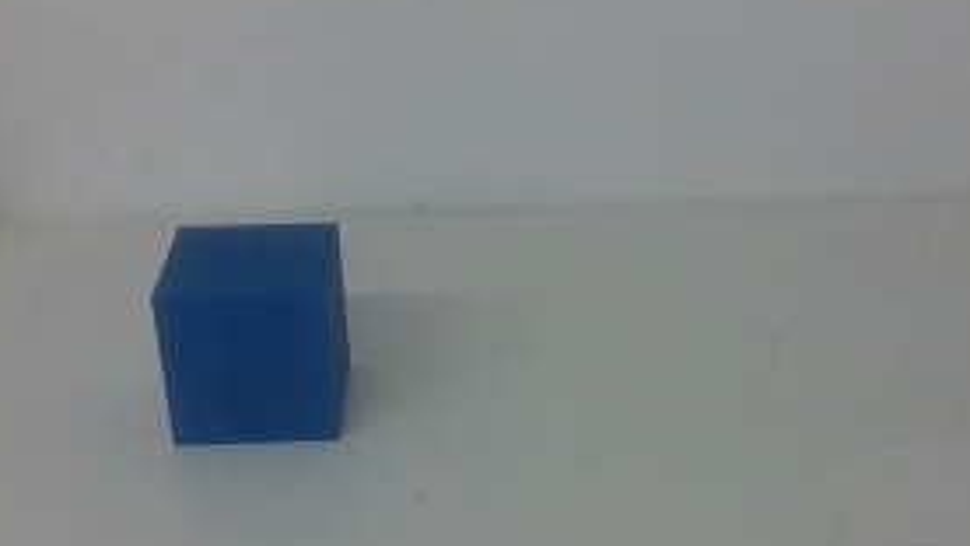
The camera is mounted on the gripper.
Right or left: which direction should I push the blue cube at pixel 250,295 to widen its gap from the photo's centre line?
Left
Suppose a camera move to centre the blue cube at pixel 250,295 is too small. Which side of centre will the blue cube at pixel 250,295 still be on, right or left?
Left
